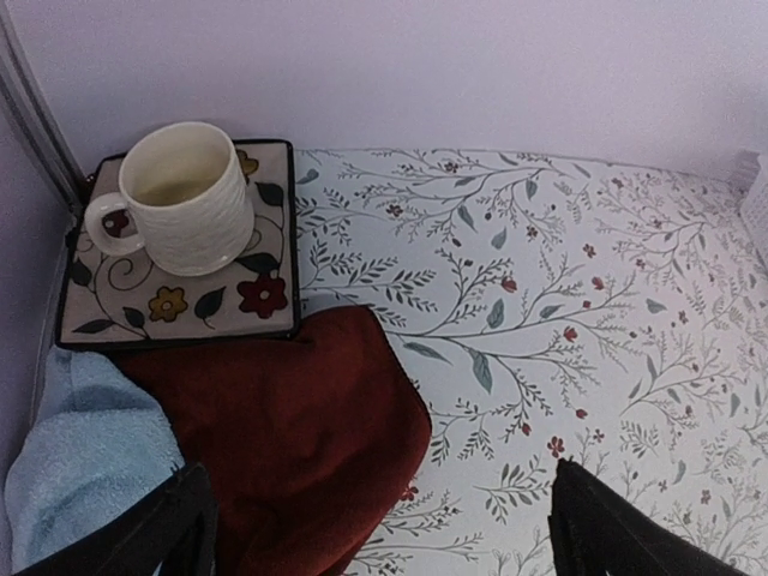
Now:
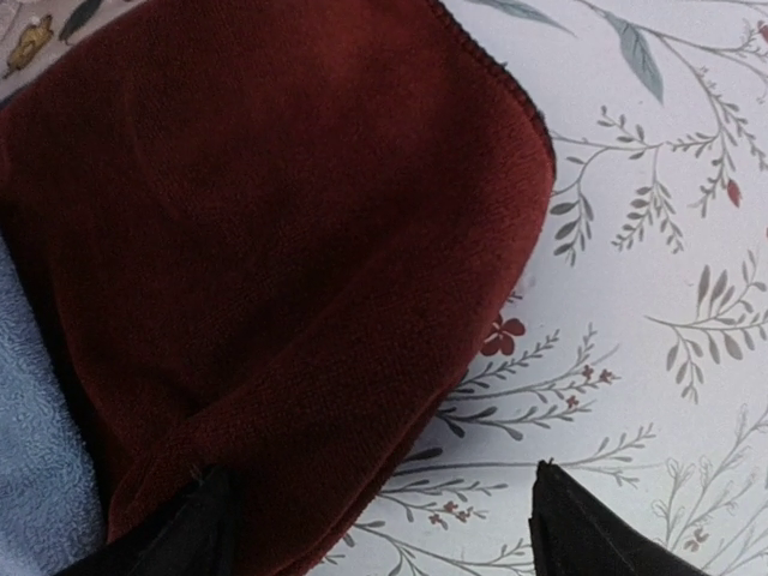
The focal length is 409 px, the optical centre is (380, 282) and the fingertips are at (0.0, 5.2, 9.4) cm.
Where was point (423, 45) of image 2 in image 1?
[385, 376]
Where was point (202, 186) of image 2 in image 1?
[292, 426]
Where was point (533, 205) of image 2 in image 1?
[423, 444]
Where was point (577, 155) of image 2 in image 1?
[444, 420]
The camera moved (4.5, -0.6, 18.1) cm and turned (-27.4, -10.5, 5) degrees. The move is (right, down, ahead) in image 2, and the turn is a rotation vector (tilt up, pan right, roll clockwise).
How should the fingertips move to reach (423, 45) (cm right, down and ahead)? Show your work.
In image 1: (385, 376)
Lens distortion: too large to triangulate
Depth by eye ≈ 10.9 cm
Right of the camera ≈ 1.3 cm
Down from the camera ≈ -7.2 cm
Offset = (right, down, depth) − fingertips = (1.3, -7.2, 10.9) − (0.0, 5.2, 9.4) = (1.3, -12.4, 1.5) cm
Between the fingers? no
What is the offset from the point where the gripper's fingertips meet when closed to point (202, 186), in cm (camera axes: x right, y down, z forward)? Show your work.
In image 1: (292, 426)
Lens distortion: significant, but it mostly cancels in the depth
With the camera's turn undone = (292, 426) rotated by (27.4, 10.5, -5) degrees = (376, 227)
Shift in x = 376 − 202 = 174 px
Pixels from centre = 376 − 380 = -4 px
Depth = (focal length × move right − pixels from centre × move ahead) / shift = (409 × 4.5 − (-4) × 18.1) / 174 = (1840.5 − (-72.4)) / 174 = 1912.9 / 174 = 11.0 cm
Right of the camera ≈ -5.2 cm
Down from the camera ≈ -2.8 cm
Offset = (right, down, depth) − fingertips = (-5.2, -2.8, 11.0) − (0.0, 5.2, 9.4) = (-5.2, -8.0, 1.6) cm
Between the fingers? no
